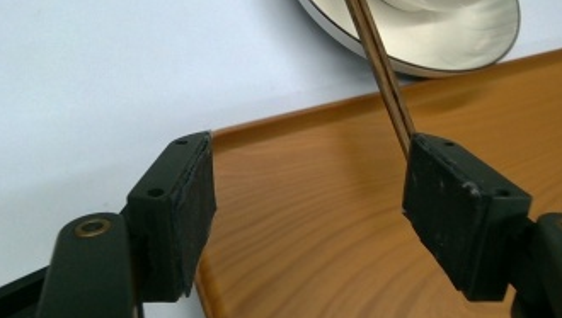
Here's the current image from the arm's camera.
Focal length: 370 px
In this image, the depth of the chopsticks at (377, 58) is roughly 7.7 in.
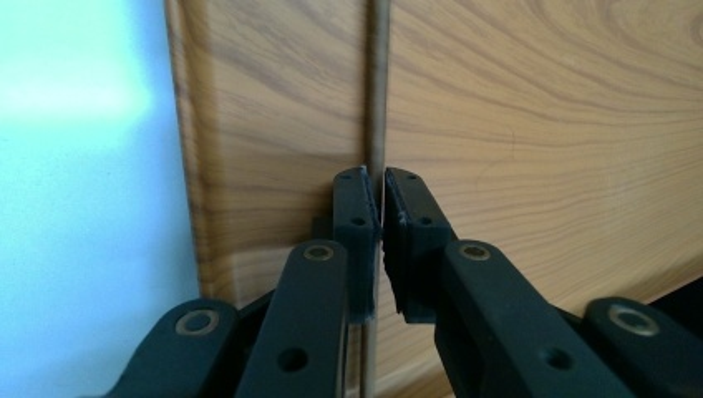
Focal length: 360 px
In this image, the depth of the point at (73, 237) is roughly 3.2 in.
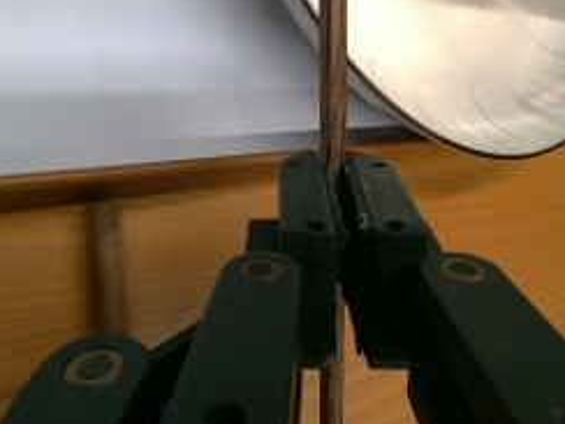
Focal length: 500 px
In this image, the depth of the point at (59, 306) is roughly 4.4 in.
